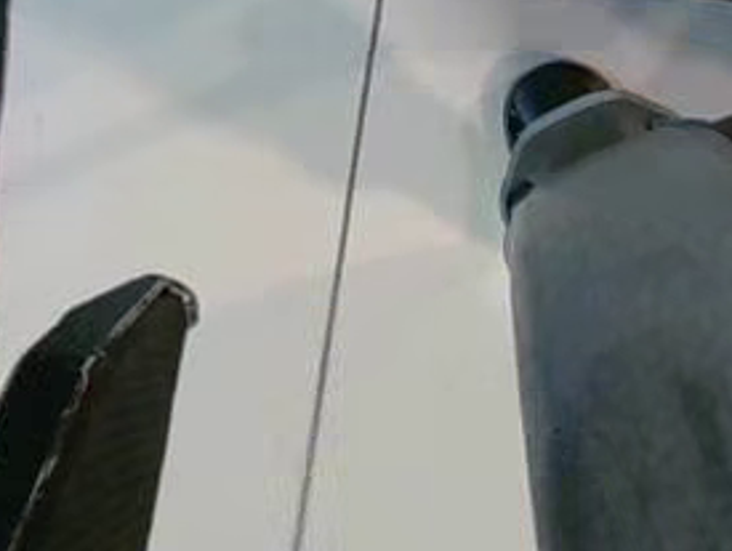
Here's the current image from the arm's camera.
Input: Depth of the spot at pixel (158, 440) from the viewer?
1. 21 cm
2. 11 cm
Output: 2.
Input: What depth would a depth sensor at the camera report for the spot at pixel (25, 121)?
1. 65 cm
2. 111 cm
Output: 1.
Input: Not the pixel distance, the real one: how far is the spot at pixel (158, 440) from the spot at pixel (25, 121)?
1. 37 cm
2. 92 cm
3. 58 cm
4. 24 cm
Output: 3.
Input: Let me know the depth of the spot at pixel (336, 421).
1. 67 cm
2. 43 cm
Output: 1.
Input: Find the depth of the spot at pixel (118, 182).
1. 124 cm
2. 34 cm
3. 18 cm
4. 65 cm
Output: 4.
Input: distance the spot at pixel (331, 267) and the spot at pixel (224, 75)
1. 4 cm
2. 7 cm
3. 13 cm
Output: 3.
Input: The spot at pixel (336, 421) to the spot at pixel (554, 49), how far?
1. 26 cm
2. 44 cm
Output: 1.
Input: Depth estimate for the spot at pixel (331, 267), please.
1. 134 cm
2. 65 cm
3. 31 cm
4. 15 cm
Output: 2.
